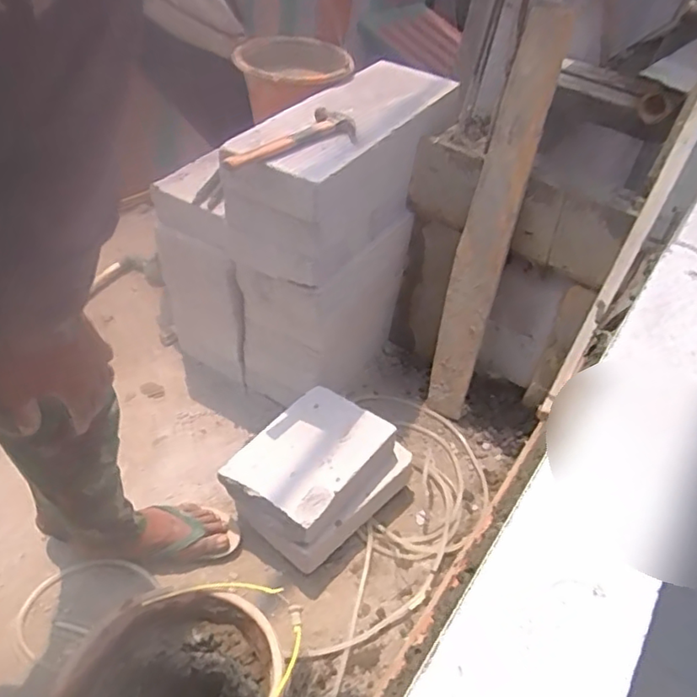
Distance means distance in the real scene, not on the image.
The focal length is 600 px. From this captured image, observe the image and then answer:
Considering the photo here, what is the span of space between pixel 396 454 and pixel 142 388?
64.8 cm

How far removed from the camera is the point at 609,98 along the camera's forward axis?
1389mm

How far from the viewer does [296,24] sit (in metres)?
1.463

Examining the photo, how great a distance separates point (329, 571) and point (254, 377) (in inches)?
19.73

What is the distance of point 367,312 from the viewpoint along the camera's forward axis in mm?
1409

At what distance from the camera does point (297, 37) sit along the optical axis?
141.8 centimetres

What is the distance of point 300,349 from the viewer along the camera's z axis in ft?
3.969

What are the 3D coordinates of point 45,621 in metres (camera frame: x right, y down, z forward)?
(-0.513, 0.462, 0.964)

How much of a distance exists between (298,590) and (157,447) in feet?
1.481

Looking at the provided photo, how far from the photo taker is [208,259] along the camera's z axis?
124.2 centimetres

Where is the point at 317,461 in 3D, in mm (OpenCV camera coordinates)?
(-59, 211, 1095)

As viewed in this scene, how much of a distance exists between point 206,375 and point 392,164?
0.650m

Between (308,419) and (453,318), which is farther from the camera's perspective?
(453,318)

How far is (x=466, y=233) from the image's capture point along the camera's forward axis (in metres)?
1.289

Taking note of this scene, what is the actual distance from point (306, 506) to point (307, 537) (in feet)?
0.174

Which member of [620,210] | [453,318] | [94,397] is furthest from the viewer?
[453,318]

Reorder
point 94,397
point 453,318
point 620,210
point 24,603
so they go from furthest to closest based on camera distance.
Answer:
point 453,318, point 620,210, point 24,603, point 94,397

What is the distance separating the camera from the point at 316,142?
1.073 metres

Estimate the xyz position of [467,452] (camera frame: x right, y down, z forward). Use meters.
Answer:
(0.267, 0.237, 1.353)

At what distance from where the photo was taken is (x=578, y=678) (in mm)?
247

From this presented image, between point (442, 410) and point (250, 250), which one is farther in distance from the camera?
point (442, 410)

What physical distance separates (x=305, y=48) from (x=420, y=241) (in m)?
0.503
